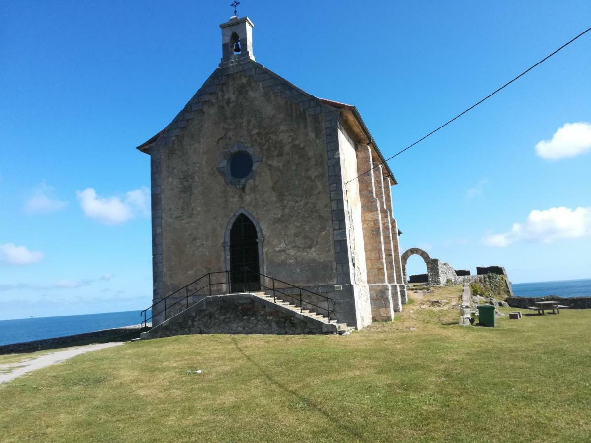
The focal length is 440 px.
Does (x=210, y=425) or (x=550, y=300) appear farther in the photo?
(x=550, y=300)

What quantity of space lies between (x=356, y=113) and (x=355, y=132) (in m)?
2.26

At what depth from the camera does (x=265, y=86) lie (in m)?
18.5

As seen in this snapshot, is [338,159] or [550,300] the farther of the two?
[550,300]

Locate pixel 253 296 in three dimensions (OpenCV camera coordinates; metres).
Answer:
(-1.44, 2.56, 15.20)

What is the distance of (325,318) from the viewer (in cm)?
1605

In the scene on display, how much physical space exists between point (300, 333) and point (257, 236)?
4.88 m

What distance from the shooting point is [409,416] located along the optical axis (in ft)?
20.3

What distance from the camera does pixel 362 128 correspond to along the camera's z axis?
65.8 feet

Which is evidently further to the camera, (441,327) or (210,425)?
(441,327)

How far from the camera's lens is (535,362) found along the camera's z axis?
29.4 ft

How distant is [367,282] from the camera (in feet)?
66.0

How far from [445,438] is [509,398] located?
1840 mm

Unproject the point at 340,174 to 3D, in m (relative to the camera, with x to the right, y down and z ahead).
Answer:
(1.69, -1.77, 16.88)

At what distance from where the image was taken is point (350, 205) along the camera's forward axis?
18250 mm

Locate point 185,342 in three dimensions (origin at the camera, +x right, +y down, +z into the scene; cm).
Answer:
(-343, 380, 1388)

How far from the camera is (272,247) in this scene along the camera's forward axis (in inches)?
691

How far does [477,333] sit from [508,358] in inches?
171

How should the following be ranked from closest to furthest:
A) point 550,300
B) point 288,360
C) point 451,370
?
point 451,370, point 288,360, point 550,300

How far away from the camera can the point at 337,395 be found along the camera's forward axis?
7.34 m

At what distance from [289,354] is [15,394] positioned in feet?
19.3

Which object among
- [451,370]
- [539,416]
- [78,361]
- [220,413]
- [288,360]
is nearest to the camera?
[539,416]

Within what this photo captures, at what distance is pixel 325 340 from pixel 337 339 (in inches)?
16.1
